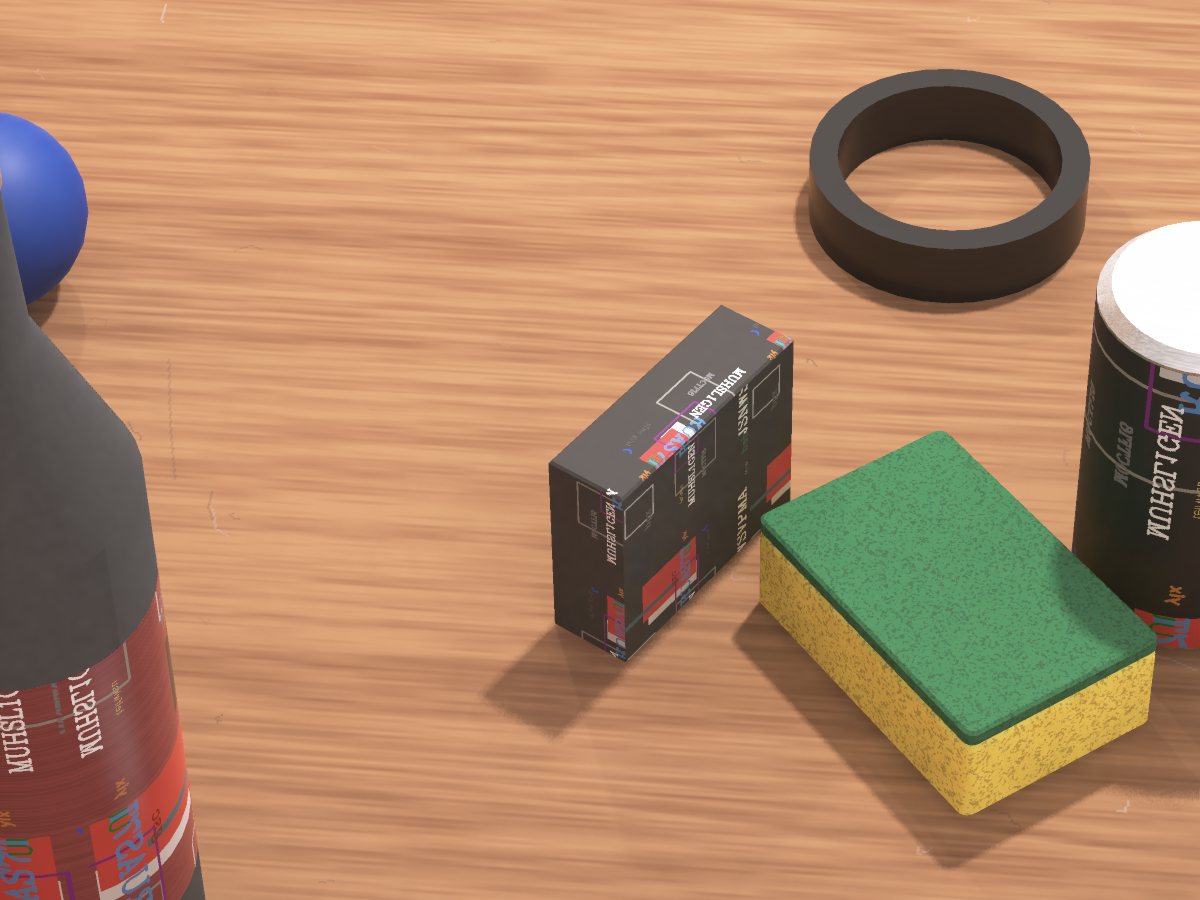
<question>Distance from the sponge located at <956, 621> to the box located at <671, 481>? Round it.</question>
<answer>0.09 m</answer>
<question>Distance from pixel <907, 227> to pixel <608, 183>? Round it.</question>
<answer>0.12 m</answer>
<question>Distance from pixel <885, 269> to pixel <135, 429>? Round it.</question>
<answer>0.25 m</answer>
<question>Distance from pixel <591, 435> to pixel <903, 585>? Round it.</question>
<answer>0.10 m</answer>
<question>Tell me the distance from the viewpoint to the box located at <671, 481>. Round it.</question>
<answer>1.14 m</answer>
